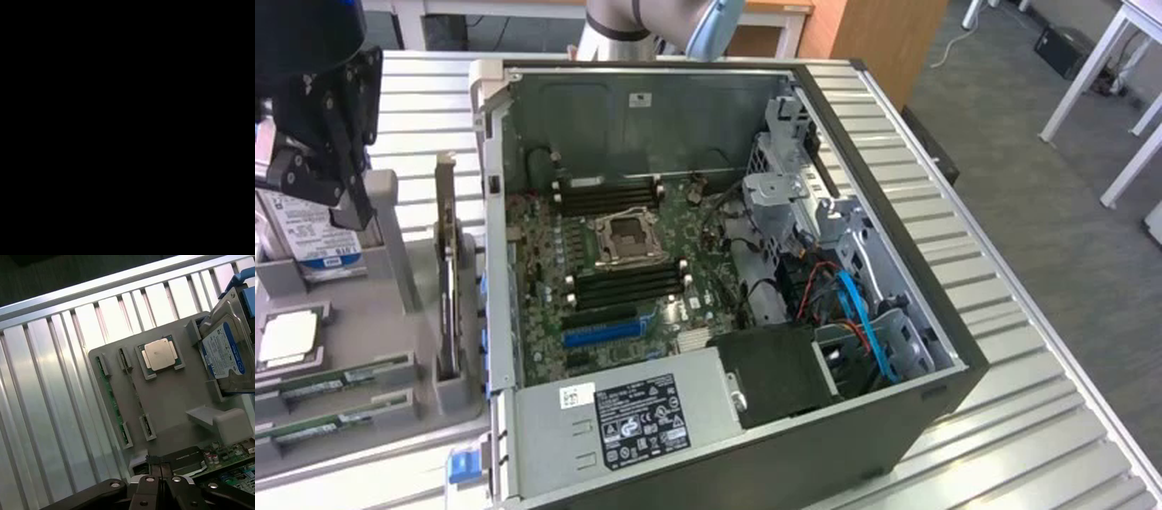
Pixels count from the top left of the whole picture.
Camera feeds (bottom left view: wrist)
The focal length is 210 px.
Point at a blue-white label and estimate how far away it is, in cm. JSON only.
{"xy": [231, 356], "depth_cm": 23.1}
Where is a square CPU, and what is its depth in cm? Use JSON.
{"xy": [160, 356], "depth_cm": 31.7}
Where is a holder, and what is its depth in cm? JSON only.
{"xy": [181, 398], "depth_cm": 33.0}
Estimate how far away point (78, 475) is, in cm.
32.8
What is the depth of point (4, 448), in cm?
32.7
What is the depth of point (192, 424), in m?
0.329
